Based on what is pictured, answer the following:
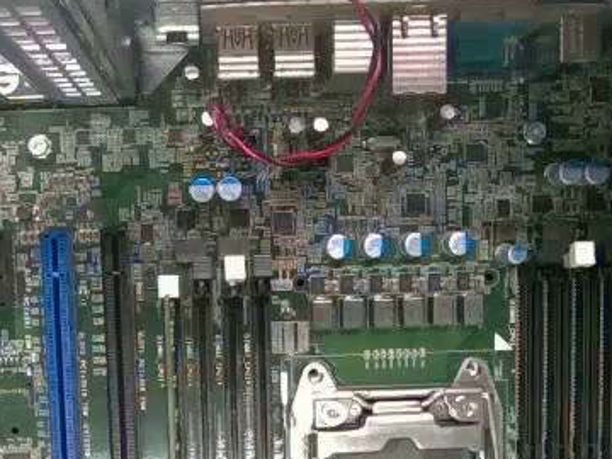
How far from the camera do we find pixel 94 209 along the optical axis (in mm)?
200

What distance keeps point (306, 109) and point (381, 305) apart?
0.062m

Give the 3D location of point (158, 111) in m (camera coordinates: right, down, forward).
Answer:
(-0.044, -0.035, 0.199)

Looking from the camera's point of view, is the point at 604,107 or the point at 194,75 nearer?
the point at 194,75

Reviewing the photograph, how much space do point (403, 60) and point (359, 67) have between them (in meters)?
0.014

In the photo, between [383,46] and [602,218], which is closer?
[383,46]

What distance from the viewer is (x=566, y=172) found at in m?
0.211

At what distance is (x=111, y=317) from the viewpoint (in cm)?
19.8

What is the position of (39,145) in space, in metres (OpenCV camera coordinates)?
(-0.080, -0.026, 0.197)

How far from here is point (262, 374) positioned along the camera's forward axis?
0.661 feet

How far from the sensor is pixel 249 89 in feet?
0.637

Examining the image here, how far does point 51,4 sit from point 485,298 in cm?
15.2

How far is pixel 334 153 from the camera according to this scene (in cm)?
20.5

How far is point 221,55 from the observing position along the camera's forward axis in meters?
0.176

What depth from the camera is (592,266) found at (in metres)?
0.212

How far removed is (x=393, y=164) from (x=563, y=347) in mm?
76

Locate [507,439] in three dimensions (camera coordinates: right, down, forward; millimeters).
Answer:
(61, 64, 207)

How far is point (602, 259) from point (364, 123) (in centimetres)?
8.2

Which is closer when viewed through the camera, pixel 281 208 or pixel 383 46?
pixel 383 46

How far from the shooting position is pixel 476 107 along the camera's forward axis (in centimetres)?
21.0

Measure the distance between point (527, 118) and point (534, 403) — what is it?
8.5 centimetres
